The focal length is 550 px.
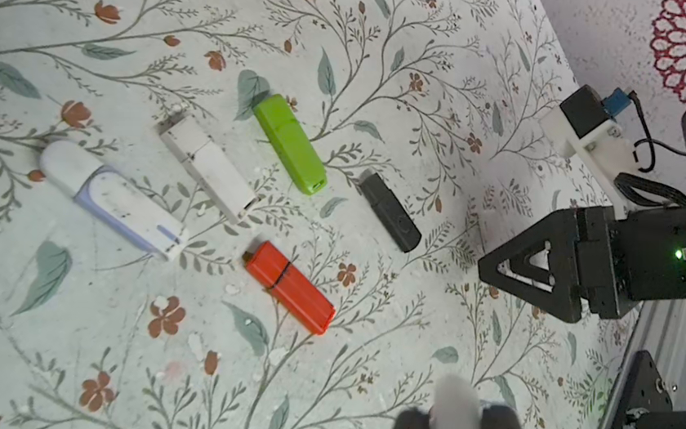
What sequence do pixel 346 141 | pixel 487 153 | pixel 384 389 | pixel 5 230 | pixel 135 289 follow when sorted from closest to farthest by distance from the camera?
pixel 5 230 → pixel 135 289 → pixel 384 389 → pixel 346 141 → pixel 487 153

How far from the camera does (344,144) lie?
38.0 centimetres

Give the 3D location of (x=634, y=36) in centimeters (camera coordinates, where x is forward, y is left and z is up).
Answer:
(63.2, -37.7, 21.6)

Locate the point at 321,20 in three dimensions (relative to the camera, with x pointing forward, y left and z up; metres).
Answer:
(0.392, 0.014, 0.131)

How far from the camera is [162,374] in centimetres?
28.4

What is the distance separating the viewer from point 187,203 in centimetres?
30.8

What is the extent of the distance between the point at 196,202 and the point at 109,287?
5.4 cm

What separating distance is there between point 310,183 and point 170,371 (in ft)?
0.38

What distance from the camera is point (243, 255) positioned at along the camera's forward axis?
0.32 metres

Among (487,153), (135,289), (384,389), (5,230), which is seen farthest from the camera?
(487,153)

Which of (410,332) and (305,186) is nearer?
(305,186)

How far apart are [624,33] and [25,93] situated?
64.0 centimetres

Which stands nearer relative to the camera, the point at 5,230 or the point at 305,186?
the point at 5,230

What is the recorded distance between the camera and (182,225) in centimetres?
30.3

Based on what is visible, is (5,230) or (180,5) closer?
(5,230)

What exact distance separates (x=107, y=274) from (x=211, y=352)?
0.06m

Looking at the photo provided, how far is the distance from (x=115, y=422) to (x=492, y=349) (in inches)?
10.01

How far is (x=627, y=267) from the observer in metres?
0.34

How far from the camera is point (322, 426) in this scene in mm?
325

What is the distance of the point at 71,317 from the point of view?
0.880 ft

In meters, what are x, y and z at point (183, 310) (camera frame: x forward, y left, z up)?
(0.296, 0.071, -0.039)

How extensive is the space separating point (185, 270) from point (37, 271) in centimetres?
5.9

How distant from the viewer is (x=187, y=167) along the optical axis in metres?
0.31
